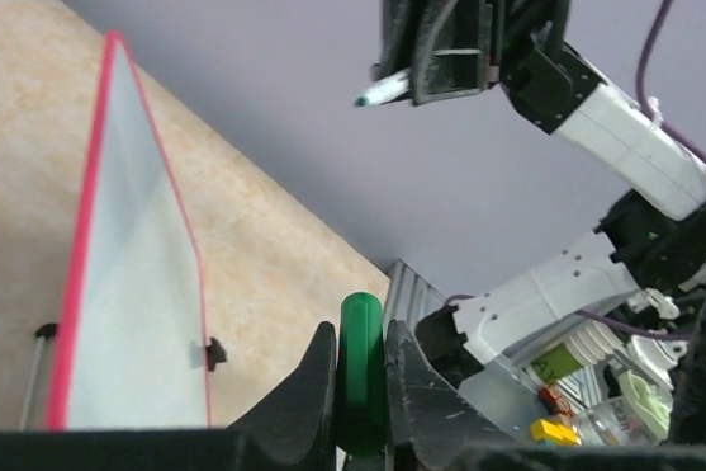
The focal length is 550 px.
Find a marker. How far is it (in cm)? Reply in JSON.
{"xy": [389, 88], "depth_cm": 26.5}
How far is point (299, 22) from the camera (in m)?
0.815
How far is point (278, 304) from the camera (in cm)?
70.4
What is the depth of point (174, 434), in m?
0.035
